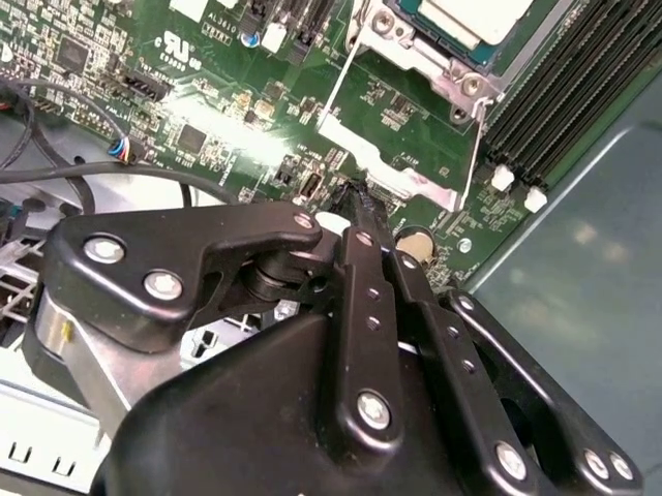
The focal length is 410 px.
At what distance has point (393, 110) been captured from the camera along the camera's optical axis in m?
0.19

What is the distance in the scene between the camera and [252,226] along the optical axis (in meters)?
0.10

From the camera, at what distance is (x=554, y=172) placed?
0.652 feet

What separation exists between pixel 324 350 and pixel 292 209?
54mm

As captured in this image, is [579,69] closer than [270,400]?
No

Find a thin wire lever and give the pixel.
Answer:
(478, 135)

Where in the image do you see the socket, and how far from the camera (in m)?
(409, 47), 0.169 m

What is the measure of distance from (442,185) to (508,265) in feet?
0.18

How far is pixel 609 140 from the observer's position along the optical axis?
186 mm

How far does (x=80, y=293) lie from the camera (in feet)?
0.22

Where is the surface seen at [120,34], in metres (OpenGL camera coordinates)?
(-0.089, 0.090, -0.173)

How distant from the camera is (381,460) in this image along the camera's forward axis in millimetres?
61

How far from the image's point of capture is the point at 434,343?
0.09 meters

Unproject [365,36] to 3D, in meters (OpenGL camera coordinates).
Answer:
(0.015, 0.085, -0.167)

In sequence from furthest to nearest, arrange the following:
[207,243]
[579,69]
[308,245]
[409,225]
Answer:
[409,225]
[579,69]
[308,245]
[207,243]

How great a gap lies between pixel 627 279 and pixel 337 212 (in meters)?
0.12

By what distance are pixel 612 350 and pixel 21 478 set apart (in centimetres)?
28.3

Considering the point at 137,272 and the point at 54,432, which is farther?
the point at 54,432

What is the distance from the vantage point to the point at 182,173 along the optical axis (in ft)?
0.64
